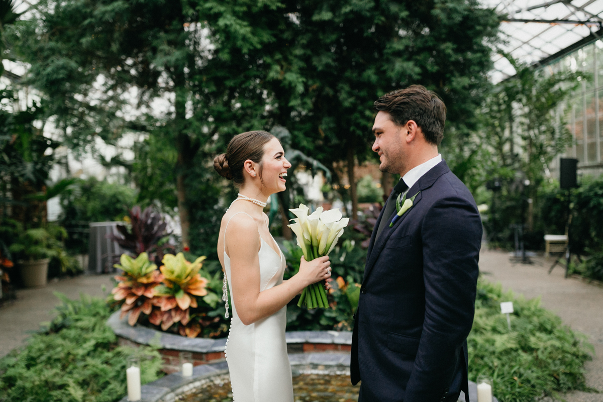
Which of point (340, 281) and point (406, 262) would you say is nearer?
point (406, 262)

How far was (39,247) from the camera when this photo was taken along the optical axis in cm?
816

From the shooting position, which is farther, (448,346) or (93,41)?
(93,41)

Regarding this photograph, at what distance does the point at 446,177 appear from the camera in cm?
146

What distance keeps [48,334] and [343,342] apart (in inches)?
140

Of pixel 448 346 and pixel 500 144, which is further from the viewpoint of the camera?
pixel 500 144

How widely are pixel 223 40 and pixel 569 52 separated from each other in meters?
12.7

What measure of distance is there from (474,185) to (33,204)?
8778mm

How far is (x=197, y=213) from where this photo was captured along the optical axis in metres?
7.24

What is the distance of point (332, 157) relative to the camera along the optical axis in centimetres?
773

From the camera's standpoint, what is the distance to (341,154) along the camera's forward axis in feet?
25.5

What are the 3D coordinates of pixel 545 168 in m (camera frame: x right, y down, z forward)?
(8.44, -1.14, 13.83)

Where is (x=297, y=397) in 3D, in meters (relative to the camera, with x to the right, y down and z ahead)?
(-0.03, 1.42, 2.89)

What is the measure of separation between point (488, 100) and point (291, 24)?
961cm

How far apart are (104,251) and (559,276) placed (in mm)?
10626

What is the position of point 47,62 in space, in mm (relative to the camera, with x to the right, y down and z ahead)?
(-3620, -1973, 5711)

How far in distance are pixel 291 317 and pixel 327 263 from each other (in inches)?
97.3

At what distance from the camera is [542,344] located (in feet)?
12.7

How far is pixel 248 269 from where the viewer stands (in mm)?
1566

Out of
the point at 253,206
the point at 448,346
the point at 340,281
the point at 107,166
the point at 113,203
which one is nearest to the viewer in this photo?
the point at 448,346

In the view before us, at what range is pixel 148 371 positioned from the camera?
329 cm

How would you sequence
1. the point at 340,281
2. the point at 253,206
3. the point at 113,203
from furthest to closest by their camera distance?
the point at 113,203 > the point at 340,281 > the point at 253,206

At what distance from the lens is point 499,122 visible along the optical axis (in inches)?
538
